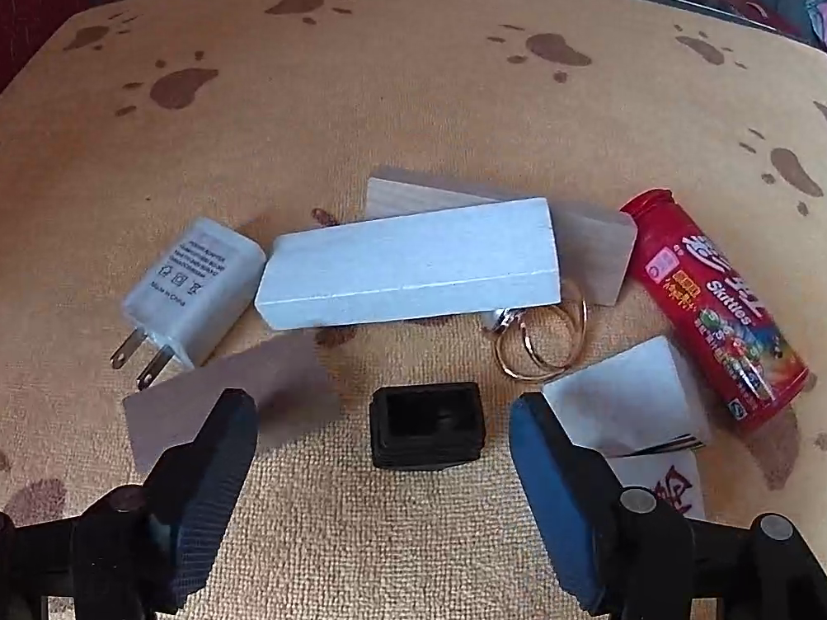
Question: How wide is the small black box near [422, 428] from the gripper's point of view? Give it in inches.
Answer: 1.1

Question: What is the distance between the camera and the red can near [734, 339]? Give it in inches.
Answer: 5.2

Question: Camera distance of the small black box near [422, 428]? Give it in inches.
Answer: 4.8

